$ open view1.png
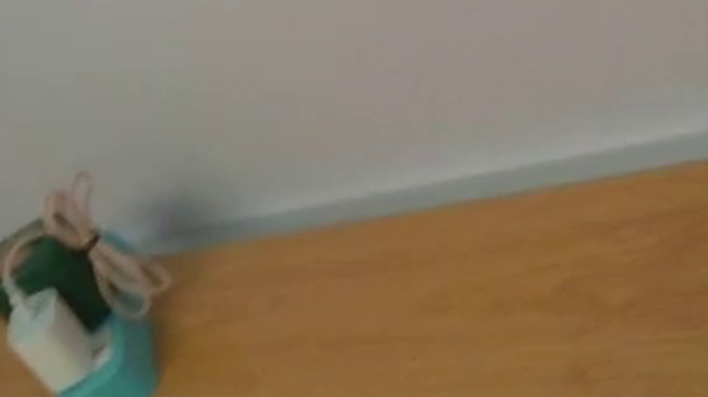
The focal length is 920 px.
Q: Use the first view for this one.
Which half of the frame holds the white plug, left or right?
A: left
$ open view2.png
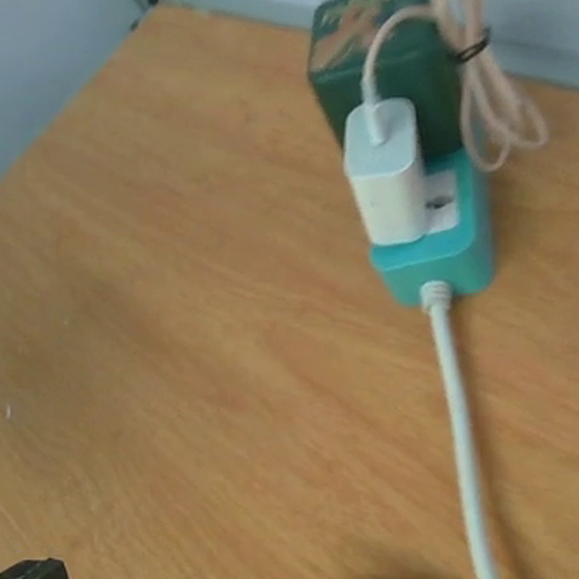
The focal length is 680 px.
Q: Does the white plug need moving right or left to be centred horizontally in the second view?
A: left
